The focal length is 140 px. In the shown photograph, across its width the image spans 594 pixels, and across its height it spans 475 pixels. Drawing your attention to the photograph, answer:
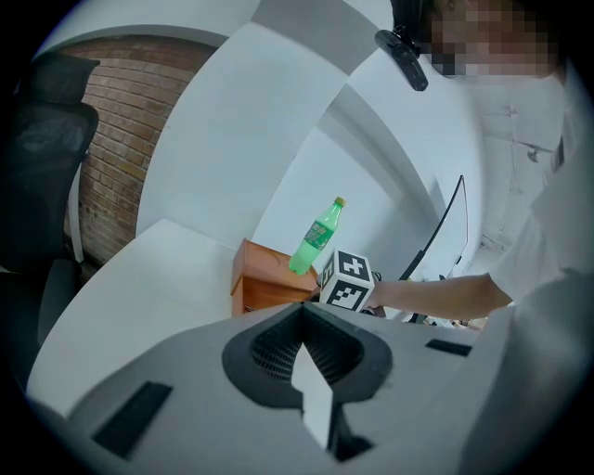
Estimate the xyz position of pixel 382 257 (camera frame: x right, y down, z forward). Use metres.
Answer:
(0.678, 0.175, 1.019)

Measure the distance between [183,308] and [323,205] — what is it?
670 millimetres

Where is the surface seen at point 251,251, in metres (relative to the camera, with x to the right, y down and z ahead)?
(-0.123, 0.043, 0.360)

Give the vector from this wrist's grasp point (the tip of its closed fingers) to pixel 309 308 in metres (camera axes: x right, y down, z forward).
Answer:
(0.000, 0.000, -0.015)

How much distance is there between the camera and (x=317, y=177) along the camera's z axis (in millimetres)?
630

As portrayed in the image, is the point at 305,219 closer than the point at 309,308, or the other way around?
the point at 309,308

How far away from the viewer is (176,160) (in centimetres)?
30.3

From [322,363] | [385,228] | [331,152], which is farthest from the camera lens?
[385,228]

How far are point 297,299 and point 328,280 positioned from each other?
0.21 meters

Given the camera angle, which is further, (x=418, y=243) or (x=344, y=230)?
(x=418, y=243)

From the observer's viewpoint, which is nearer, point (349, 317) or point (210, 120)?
point (349, 317)

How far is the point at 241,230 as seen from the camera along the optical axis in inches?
17.54

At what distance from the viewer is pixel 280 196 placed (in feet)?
2.04

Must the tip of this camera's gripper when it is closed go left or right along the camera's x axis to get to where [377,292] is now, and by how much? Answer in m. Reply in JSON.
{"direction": "right", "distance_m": 0.145}

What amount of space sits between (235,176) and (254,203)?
10.1 centimetres

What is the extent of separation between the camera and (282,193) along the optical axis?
0.62m

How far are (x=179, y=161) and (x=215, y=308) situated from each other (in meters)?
0.41

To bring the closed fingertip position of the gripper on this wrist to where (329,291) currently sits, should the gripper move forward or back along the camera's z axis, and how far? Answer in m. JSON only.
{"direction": "forward", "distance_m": 0.081}

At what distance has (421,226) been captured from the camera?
3.345 feet

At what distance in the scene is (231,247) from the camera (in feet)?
1.48

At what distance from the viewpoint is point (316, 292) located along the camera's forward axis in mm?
305

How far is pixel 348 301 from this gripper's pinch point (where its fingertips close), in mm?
113

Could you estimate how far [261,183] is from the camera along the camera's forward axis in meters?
0.41

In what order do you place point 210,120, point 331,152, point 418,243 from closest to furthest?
1. point 210,120
2. point 331,152
3. point 418,243

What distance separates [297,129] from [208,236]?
44.0 centimetres

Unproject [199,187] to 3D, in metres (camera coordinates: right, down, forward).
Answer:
(-0.297, -0.144, 0.357)

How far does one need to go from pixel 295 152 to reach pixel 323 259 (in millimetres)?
634
